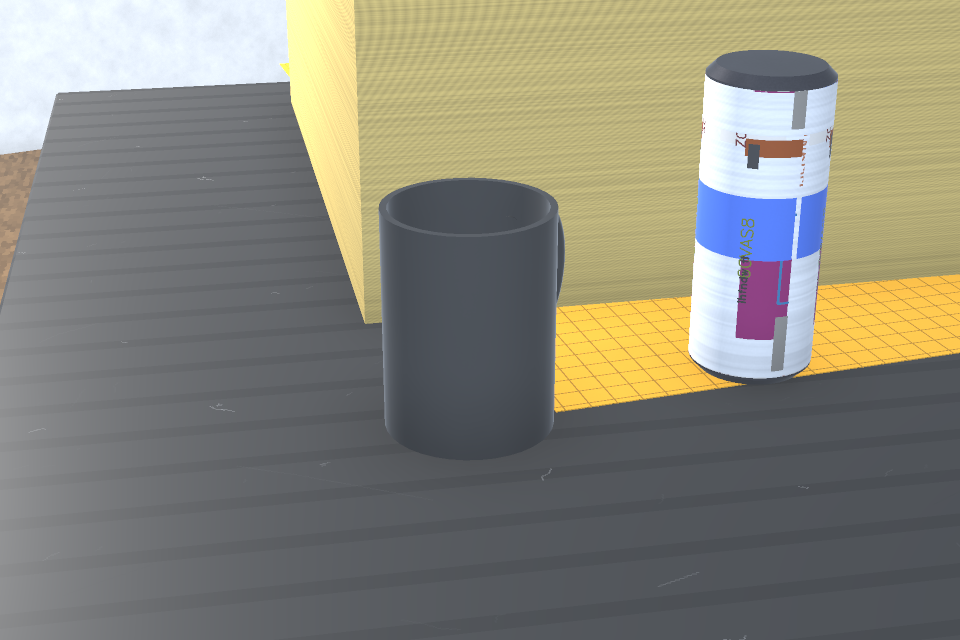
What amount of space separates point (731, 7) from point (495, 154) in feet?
0.411

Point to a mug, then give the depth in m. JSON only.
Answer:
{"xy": [469, 315], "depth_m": 0.551}

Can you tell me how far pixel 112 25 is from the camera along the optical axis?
10.290 feet

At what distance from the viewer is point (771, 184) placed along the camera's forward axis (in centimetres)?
59.6

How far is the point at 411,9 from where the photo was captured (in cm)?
64.3

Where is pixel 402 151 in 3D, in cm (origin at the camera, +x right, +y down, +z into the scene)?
(-3.5, -7.5, 66.7)

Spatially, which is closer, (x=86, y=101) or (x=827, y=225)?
(x=827, y=225)

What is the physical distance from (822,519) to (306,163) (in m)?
0.481

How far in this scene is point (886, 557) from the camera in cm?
51.3

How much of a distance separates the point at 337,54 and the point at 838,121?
242mm

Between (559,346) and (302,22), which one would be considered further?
(302,22)

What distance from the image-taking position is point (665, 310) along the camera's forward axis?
0.710m

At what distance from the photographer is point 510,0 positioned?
65.0 centimetres

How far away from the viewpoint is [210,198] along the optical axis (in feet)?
2.829

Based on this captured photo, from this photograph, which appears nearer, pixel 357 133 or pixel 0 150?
pixel 357 133

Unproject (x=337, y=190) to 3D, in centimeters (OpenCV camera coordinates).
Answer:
(-7.4, -6.7, 77.5)

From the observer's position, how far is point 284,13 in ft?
10.839

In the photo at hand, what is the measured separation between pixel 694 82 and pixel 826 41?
65 mm
